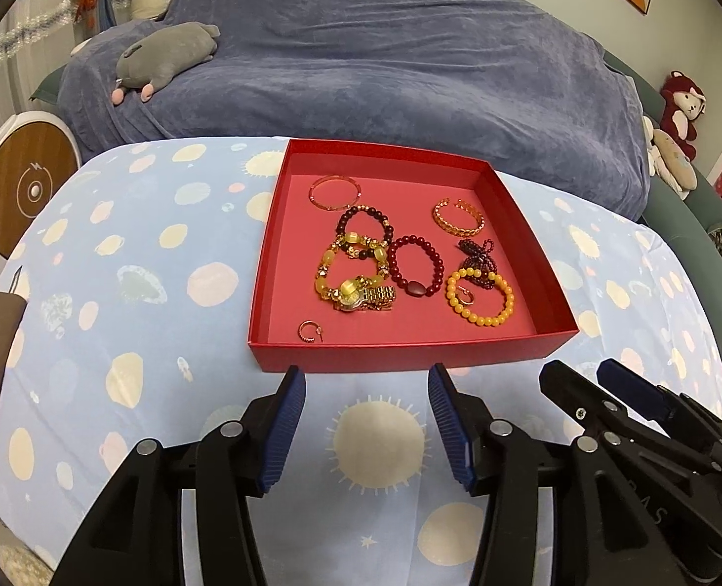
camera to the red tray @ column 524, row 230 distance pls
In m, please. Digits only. 0.267
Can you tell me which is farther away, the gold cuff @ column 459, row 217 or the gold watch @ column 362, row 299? gold cuff
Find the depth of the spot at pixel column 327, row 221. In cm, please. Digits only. 29.6
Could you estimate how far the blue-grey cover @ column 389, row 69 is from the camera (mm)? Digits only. 798
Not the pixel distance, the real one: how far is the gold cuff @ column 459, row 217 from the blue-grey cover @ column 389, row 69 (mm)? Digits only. 800
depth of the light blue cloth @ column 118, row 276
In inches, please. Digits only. 8.9
